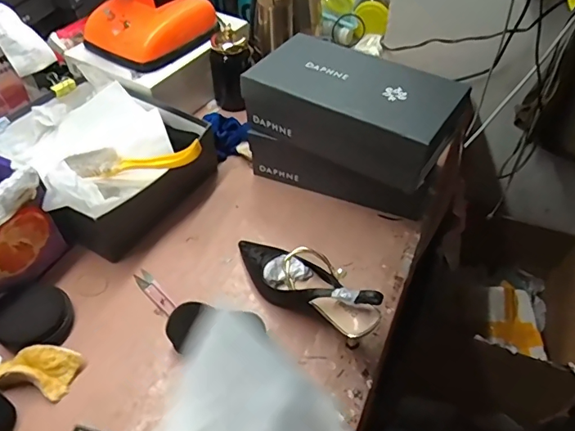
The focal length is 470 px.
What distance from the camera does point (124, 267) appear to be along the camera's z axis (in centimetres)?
70.1

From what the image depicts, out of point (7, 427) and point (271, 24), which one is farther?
point (271, 24)

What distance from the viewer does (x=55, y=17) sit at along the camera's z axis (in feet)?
3.502

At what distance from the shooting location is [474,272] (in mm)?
1150

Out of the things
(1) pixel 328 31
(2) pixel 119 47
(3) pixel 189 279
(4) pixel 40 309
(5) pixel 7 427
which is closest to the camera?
(5) pixel 7 427

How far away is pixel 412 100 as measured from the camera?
0.661 meters

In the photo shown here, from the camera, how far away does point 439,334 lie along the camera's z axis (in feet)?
3.532

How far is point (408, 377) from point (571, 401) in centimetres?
35.2

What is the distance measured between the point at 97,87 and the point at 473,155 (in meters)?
0.865

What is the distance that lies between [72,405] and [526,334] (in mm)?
900

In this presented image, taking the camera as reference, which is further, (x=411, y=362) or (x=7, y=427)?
(x=411, y=362)

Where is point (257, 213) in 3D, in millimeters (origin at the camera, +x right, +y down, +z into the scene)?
(-50, -3, 779)

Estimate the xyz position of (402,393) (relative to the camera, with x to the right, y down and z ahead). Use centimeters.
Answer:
(29.4, 45.5, 119.6)

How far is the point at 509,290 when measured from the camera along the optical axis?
1080 millimetres

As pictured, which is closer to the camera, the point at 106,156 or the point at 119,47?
the point at 106,156

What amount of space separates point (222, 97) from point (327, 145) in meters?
0.345

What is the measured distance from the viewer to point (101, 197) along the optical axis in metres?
0.673

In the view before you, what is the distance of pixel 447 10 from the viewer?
3.250 feet

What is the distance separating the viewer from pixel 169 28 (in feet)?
2.848

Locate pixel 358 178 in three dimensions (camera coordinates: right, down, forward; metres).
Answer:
(0.107, -0.055, 0.712)

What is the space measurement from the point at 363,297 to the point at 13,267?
461 millimetres

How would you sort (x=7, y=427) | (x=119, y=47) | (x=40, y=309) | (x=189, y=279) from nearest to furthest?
1. (x=7, y=427)
2. (x=40, y=309)
3. (x=189, y=279)
4. (x=119, y=47)

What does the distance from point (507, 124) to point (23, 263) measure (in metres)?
0.957
